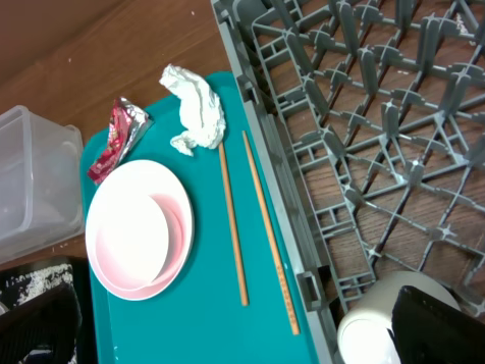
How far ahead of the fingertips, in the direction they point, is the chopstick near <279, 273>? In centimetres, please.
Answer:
21.8
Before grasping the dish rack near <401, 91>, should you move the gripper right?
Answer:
yes
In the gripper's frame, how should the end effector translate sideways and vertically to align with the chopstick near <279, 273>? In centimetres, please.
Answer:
right 4.8; down 17.2
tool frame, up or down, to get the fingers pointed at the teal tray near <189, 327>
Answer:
down
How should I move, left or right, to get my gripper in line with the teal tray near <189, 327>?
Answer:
left
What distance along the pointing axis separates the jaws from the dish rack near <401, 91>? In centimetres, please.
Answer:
25.1
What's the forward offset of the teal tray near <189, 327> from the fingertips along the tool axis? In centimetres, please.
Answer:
22.4
